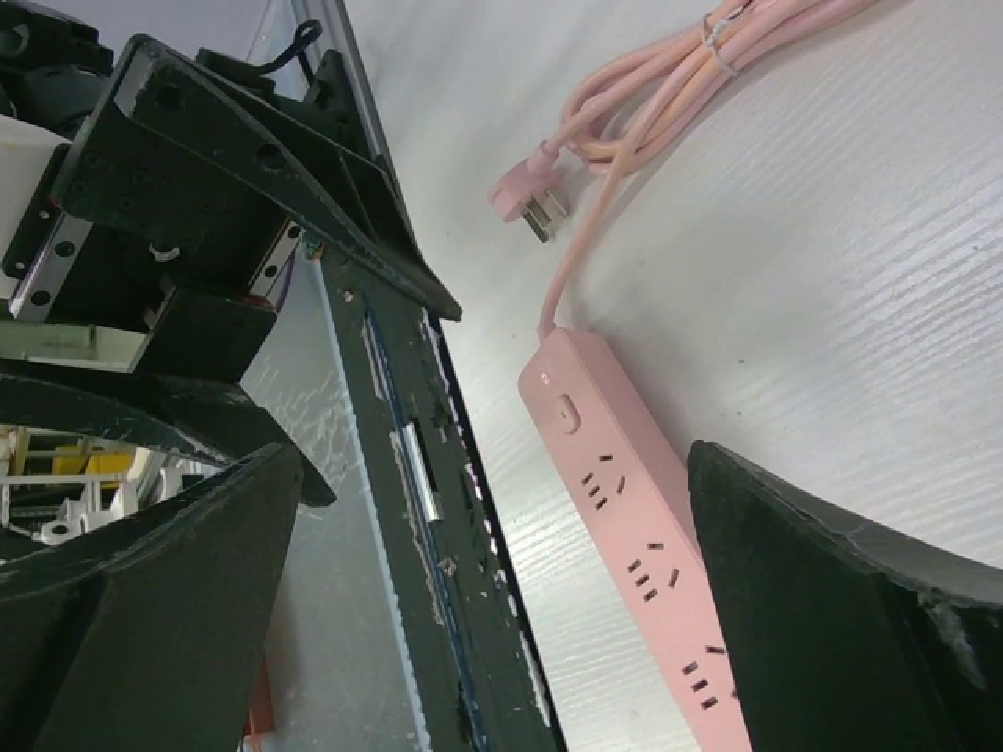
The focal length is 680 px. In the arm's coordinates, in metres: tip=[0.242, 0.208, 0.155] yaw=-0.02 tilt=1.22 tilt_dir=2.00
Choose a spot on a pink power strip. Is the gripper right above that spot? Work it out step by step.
Pink power strip: pixel (618, 462)
Spot straight below the gripper: (810, 455)
Offset right in the image ≈ -0.067 m
Offset up in the image ≈ -0.003 m
Image right, in the arm's axes = (cos(yaw), sin(yaw)) = (cos(-0.02), sin(-0.02)) = (1.000, -0.020)
Image up, in the arm's axes = (-sin(yaw), cos(yaw)) = (0.020, 1.000)
Move = offset right × image right + offset up × image up = -0.067 × (1.000, -0.020) + (-0.003) × (0.020, 1.000) = (-0.067, -0.002) m
New position = tip + move = (0.242, 0.208) + (-0.067, -0.002) = (0.175, 0.206) m
Distance to move = √((-0.067)² + (-0.002)²) = 0.067 m
Lined up (within 0.02 m)? 0.067 ≥ 0.02, so no
